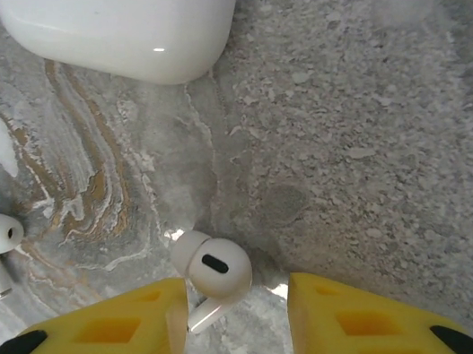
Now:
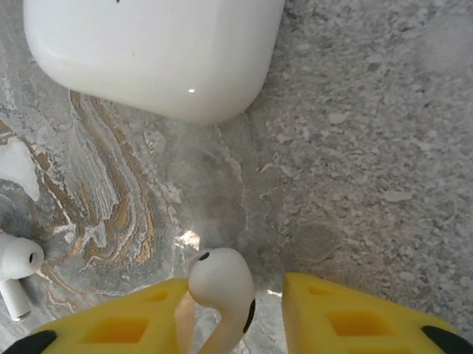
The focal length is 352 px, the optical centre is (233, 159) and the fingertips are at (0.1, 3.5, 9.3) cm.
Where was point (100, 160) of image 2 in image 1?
[76, 132]
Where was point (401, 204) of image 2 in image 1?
[365, 160]
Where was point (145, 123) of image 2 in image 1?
[118, 92]
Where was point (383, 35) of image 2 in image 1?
out of view
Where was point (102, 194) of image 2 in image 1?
[79, 166]
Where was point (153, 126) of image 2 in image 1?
[126, 95]
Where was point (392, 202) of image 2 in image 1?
[357, 159]
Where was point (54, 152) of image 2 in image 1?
[31, 127]
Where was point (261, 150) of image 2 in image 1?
[229, 113]
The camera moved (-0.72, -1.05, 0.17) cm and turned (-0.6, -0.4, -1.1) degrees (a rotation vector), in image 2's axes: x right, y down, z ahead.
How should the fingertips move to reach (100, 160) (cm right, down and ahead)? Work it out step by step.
In image 1: (76, 132)
Lens distortion: small
Without the rotation = (76, 132) rotated by (0.6, 0.4, 1.1) degrees = (79, 125)
Parallax in y = 125 - 160 = -35 px
Pixels from centre = 125 - 159 = -34 px
Depth = (focal length × move down - pixels from centre × move ahead) / parallax = (352 × (-1.05) - (-34) × 0.17) / (-35) = (-369.6 - (-5.78)) / (-35) = -363.82 / (-35) = 10.4 cm
Right of the camera = (x - centre x) × depth / focal length = (100 - 233) × 10.4 / 352 = -3.9 cm
Down from the camera = (y - centre y) × depth / focal length = (160 - 159) × 10.4 / 352 = 0.0 cm
From the fingertips = (right, down, depth) - fingertips = (-3.9, 0.0, 10.4) - (0.1, 3.5, 9.3) = (-4.0, -3.5, 1.1) cm
Is that point where the fingertips would close? no
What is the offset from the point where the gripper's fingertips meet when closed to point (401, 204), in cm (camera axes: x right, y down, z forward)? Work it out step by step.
In image 1: (365, 160)
Lens distortion: small
Without the rotation = (365, 160) rotated by (0.6, 0.4, 1.1) degrees = (368, 159)
Parallax in y = 159 - 204 = -45 px
Pixels from centre = 159 - 159 = 0 px
Depth = (focal length × move down - pixels from centre × move ahead) / parallax = (352 × (-1.05) - 0 × 0.17) / (-45) = (-369.6 - 0) / (-45) = -369.6 / (-45) = 8.2 cm
Right of the camera = (x - centre x) × depth / focal length = (401 - 233) × 8.2 / 352 = 3.9 cm
Down from the camera = (y - centre y) × depth / focal length = (204 - 159) × 8.2 / 352 = 1.0 cm
From the fingertips = (right, down, depth) - fingertips = (3.9, 1.0, 8.2) - (0.1, 3.5, 9.3) = (3.8, -2.5, -1.1) cm
Is that point where the fingertips would close? no
